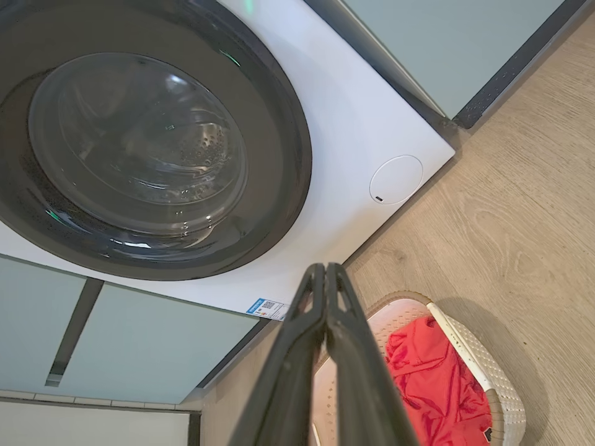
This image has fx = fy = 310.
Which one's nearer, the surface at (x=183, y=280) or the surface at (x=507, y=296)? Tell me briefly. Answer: Should be the surface at (x=507, y=296).
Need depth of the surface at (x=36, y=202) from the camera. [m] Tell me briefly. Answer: The surface at (x=36, y=202) sits about 0.489 metres away.
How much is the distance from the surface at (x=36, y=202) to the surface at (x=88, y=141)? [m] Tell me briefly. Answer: Straight line: 0.127 metres.
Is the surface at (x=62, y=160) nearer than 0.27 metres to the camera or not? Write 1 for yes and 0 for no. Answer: 0
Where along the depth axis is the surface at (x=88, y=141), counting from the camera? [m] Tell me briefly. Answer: It's roughly 0.475 metres from the lens.
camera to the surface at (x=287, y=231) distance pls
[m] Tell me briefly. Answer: Depth: 0.592 metres.
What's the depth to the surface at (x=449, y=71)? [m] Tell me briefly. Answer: I'd say 0.491 metres.
